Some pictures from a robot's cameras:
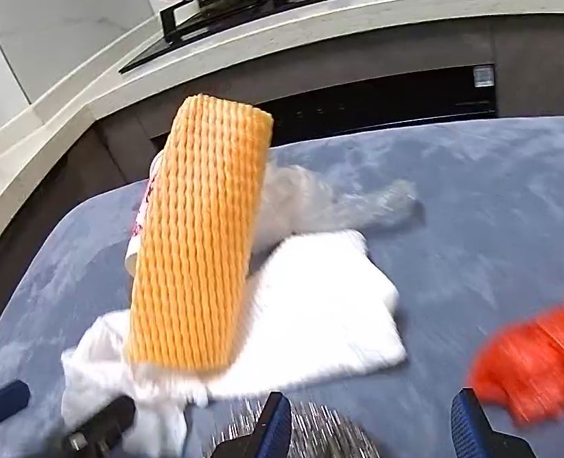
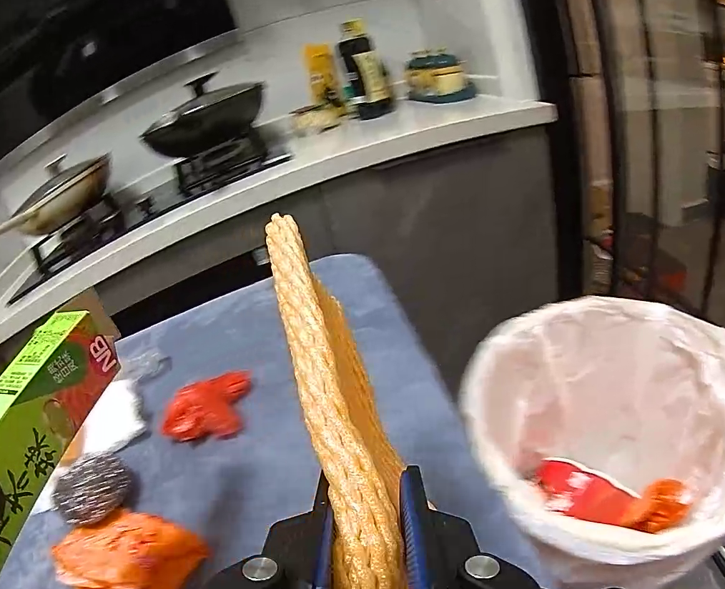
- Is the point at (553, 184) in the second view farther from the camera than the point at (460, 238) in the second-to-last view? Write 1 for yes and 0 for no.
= 1
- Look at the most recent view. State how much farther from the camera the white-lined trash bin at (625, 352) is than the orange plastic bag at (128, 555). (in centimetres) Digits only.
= 15.2
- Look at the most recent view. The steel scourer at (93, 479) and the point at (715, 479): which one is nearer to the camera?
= point at (715, 479)
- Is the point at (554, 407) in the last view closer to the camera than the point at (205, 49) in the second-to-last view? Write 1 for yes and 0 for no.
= 1
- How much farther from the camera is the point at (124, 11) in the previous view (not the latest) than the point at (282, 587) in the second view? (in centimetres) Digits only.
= 96.0
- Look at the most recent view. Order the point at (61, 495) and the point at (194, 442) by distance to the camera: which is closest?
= point at (61, 495)
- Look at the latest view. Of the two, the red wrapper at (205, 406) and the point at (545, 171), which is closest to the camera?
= red wrapper at (205, 406)
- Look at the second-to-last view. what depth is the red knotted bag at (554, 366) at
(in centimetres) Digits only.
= 13.1
